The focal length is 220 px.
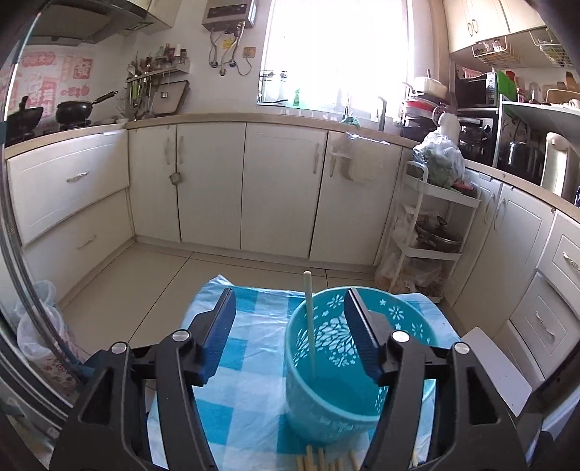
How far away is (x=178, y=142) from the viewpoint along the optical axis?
3.106ft

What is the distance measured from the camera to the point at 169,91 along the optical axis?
1.184 meters

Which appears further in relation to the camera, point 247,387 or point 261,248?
point 261,248

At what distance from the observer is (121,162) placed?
0.932 m

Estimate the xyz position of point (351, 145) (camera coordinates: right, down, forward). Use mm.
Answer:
(254, -358, 817)

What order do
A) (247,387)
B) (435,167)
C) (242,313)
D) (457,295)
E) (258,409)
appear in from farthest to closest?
1. (457,295)
2. (435,167)
3. (242,313)
4. (247,387)
5. (258,409)

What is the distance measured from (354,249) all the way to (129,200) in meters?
1.343

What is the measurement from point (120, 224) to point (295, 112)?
1329mm

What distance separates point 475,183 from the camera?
0.765m

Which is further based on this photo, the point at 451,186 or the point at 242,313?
the point at 451,186

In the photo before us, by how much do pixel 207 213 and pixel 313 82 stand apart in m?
1.138

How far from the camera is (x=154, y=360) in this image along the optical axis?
64 millimetres

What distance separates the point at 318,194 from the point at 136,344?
3.389ft

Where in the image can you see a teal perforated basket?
[326, 391]

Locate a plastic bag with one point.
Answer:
[39,326]

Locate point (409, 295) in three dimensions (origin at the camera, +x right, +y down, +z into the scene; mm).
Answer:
(261, 130, 420)

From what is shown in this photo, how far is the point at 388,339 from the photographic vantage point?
0.073m

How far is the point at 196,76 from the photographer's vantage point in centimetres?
121.1

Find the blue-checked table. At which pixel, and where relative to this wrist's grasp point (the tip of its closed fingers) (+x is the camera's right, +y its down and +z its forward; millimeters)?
(250, 398), offset (-47, 169, 91)

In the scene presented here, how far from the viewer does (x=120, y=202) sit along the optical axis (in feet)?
3.323

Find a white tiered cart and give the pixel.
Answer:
[428, 232]
